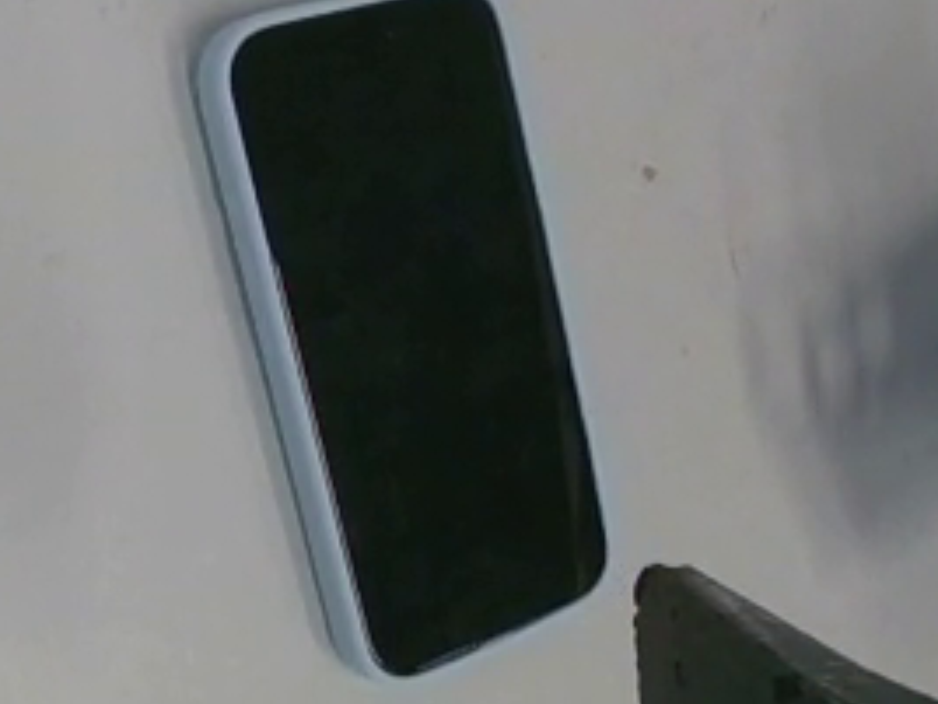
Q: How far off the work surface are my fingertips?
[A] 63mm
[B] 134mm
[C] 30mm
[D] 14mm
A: [B]
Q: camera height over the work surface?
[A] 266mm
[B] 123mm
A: [A]
